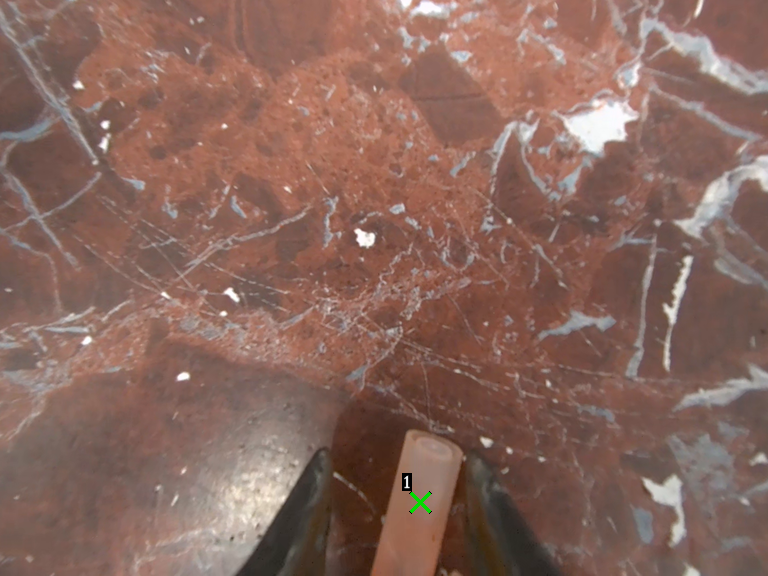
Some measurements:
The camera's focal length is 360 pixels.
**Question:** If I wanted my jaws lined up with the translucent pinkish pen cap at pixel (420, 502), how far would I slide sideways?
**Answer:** right by 8 mm

